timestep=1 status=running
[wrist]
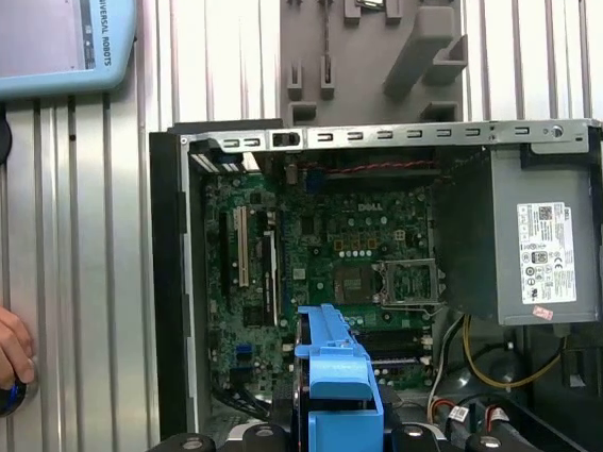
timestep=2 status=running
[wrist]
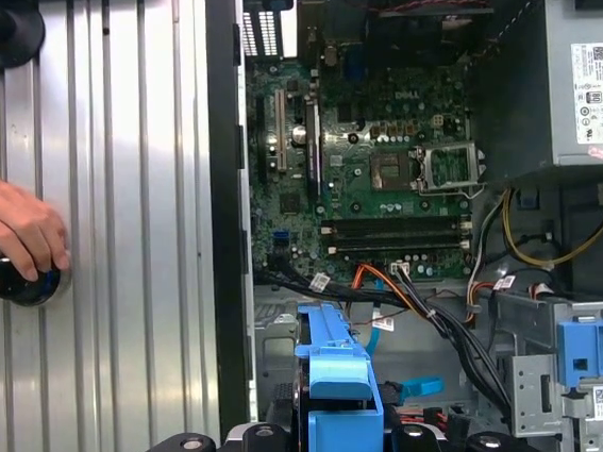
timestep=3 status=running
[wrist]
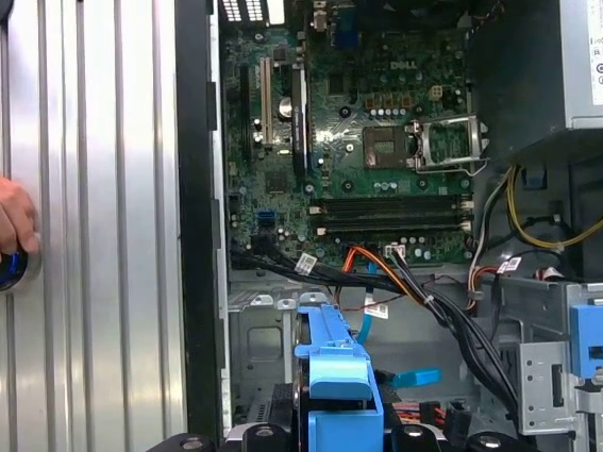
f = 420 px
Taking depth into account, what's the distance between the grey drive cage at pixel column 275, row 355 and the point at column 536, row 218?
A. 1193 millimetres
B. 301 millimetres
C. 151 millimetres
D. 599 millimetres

B

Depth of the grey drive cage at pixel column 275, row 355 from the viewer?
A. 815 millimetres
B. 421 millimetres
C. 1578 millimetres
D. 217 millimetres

B

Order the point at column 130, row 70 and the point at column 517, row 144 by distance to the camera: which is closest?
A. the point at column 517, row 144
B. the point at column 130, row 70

A

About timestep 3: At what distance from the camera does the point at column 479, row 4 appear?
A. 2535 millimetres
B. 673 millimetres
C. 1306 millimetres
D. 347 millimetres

D

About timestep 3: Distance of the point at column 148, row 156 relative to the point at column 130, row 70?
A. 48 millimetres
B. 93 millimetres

B

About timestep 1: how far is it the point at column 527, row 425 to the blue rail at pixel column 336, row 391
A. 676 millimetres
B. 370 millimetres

B

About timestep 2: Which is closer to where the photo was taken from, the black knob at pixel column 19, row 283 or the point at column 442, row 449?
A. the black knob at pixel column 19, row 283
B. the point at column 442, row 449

B

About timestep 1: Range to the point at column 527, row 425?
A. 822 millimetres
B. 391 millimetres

B

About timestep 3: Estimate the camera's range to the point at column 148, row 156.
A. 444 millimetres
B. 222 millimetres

A

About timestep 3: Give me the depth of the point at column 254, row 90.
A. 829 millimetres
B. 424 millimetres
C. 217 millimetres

B

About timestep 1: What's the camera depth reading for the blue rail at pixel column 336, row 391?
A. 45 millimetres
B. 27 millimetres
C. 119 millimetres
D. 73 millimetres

C

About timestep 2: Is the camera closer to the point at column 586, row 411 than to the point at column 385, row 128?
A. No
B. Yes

B

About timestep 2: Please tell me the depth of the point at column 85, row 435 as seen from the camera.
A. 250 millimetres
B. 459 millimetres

B

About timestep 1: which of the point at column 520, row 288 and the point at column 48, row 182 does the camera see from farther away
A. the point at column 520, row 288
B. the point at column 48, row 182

B

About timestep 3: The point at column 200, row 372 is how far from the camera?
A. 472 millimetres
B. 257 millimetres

B

